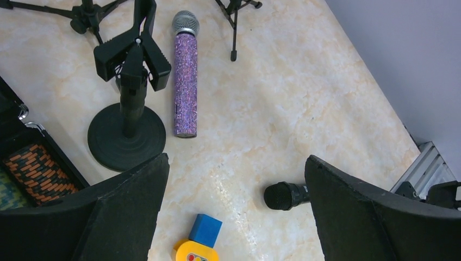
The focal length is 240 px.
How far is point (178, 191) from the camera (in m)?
0.369
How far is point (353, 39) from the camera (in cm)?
76.5
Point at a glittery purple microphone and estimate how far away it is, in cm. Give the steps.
Pixel: (186, 26)
Endpoints: (175, 73), (197, 73)
Span in pixels = 197 - 175 = 22 px
Real span ≈ 3.6 cm
Depth = focal length · real span / span in pixels = 240 · 3.6 / 22 = 39.3 cm
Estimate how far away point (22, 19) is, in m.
0.351
